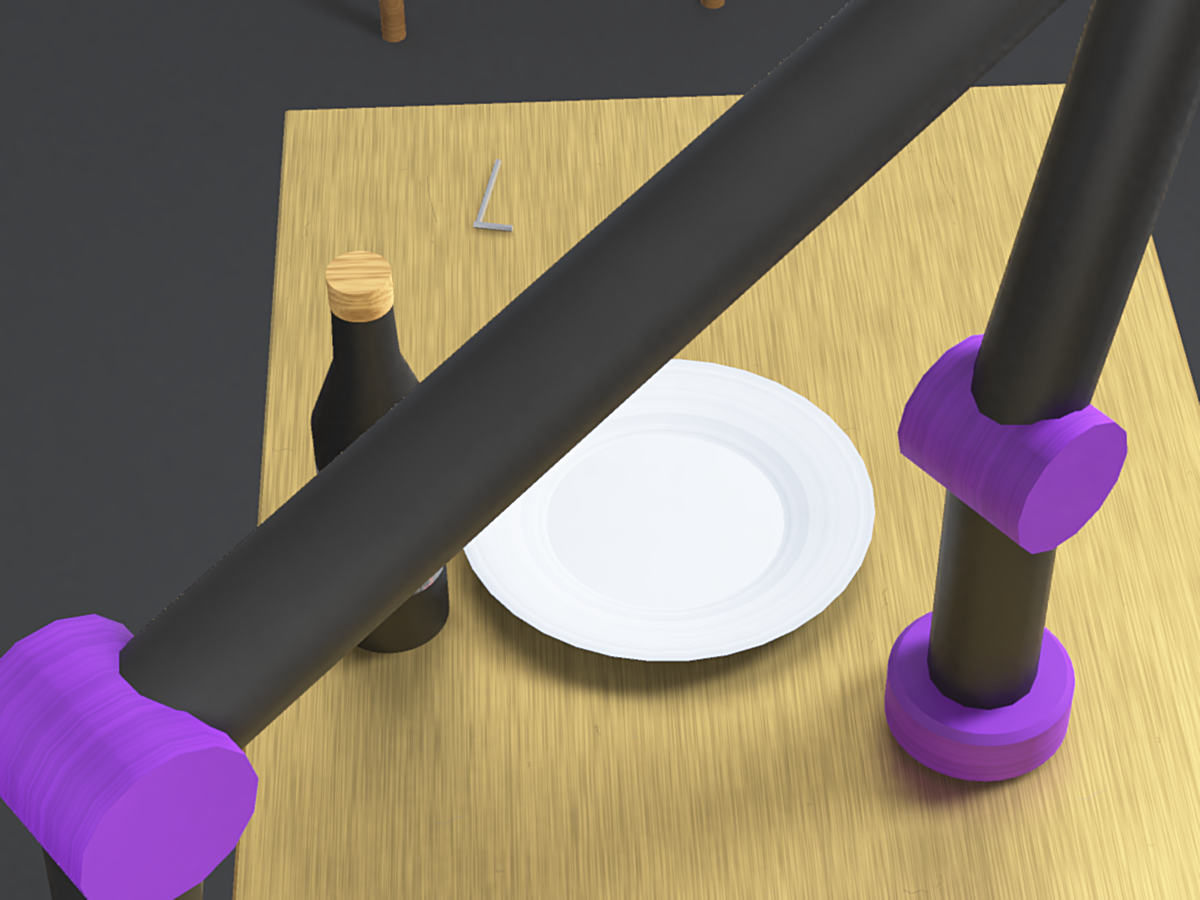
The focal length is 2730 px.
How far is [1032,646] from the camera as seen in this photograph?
1.292 metres

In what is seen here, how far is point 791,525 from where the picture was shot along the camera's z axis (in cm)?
144.1

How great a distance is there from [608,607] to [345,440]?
0.615 ft

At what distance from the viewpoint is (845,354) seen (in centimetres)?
154.2

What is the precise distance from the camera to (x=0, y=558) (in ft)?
8.565

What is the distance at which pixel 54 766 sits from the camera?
88.5 centimetres

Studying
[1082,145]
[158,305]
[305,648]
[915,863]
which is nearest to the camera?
[305,648]

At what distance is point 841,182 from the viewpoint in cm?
96.8

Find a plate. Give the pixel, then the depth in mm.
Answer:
(686, 522), 1445 mm

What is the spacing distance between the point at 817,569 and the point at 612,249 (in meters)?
0.491

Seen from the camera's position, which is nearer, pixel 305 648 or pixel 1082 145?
pixel 305 648

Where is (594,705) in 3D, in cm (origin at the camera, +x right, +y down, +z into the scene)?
(-0.3, 12.8, 136.2)

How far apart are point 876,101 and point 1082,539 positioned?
527 millimetres

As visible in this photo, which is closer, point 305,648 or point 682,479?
point 305,648

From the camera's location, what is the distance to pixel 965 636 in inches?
50.43

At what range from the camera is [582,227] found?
63.89 inches

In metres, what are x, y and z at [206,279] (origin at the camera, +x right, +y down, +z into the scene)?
(-0.417, -0.181, 2.893)

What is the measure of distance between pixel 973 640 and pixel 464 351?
1.380 ft
